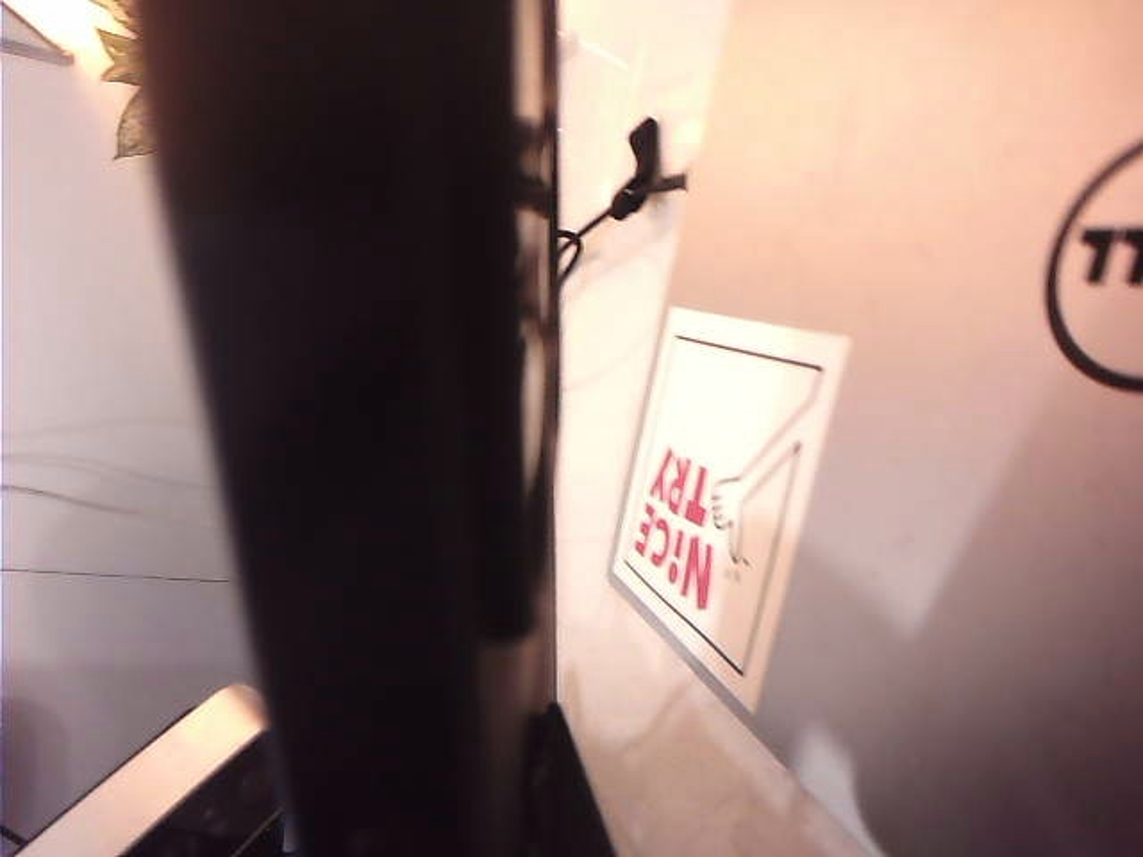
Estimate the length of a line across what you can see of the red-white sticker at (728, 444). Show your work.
Physical size ≈ 9.2 cm
Edge pixels: (677, 645), (760, 324)
Apparent size = √((760 − 677)² + (645 − 324)²) = 332 px
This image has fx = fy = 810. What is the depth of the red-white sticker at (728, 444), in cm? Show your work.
Depth = focal length × physical size ÷ apparent size = 810 × 9.2 ÷ 332 = 22.4 cm
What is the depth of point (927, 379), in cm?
15.5
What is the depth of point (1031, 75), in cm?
14.3
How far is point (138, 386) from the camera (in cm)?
99.0
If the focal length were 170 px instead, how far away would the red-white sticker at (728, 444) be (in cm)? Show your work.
Depth = focal length × physical size ÷ apparent size = 170 × 9.2 ÷ 332 = 4.7 cm
